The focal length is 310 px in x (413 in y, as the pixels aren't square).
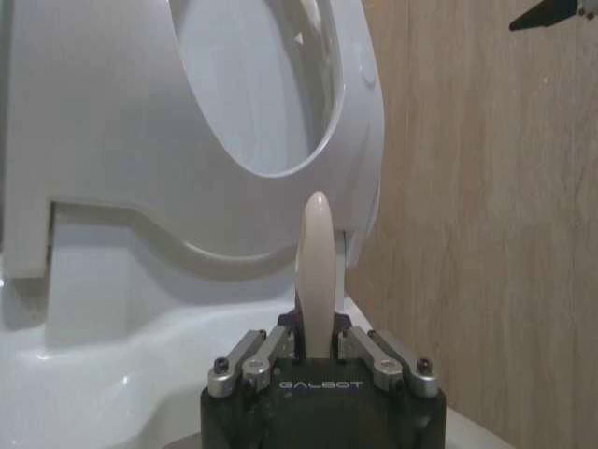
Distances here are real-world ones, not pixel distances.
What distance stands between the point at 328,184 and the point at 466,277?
15.78 inches

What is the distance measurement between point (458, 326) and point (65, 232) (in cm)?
64.2

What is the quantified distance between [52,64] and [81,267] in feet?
0.360

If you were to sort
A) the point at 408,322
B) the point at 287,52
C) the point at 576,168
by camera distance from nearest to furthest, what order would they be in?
the point at 287,52 < the point at 576,168 < the point at 408,322

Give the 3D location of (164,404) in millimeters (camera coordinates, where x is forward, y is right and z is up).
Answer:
(235, -107, -102)

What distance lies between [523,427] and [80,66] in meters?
0.711

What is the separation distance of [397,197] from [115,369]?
63.3 centimetres

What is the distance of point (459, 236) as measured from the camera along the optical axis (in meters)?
0.621

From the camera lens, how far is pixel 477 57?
0.618 m

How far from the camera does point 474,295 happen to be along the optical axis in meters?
0.594

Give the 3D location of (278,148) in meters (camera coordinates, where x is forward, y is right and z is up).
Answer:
(0.414, -0.032, 0.083)

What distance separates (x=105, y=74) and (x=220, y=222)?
0.127 metres

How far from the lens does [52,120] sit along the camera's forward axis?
20.3 cm

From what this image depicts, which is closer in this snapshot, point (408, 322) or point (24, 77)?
point (24, 77)

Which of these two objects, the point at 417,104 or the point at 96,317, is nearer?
the point at 96,317

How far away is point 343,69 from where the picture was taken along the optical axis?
36.4cm

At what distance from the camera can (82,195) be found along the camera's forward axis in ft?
0.734

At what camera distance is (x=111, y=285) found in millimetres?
248

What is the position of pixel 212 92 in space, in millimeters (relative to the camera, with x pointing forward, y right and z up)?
(359, -106, 122)

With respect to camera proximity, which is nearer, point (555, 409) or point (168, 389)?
point (168, 389)

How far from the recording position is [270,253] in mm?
358

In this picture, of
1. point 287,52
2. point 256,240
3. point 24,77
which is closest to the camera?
point 24,77

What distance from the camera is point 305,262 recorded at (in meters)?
0.168
